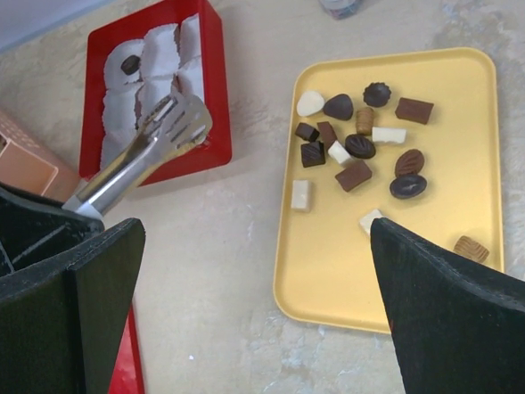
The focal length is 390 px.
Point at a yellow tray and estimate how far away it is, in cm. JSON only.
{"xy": [324, 275], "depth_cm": 41.8}
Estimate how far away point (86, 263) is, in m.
0.100
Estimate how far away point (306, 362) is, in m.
0.403
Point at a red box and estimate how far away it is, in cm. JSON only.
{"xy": [188, 4], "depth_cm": 55.9}
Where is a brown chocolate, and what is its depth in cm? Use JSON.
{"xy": [409, 164], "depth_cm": 40.2}
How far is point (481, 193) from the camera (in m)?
0.381
